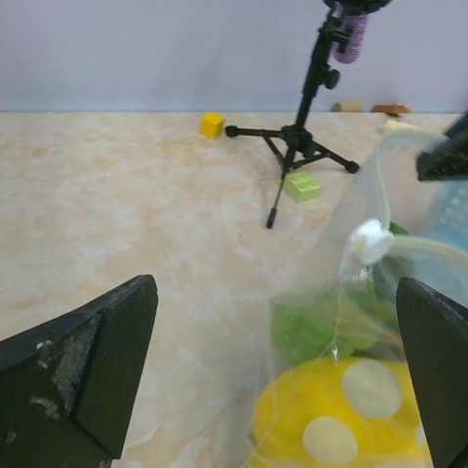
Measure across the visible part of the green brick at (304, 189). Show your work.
Physical span ≈ 4.3 cm
Edge pixels: (289, 174), (313, 198)
Span in the image = √((313 − 289)² + (198 − 174)²) = 34 px
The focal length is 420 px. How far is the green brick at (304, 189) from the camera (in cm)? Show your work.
Distance = focal length × physical span / span in the image = 420 × 4.3 / 34 = 53.1 cm
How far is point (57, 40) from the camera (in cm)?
53.2
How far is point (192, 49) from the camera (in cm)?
60.6
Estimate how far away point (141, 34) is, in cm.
56.6
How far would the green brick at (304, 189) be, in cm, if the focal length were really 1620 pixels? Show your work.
Distance = focal length × physical span / span in the image = 1620 × 4.3 / 34 = 204.9 cm
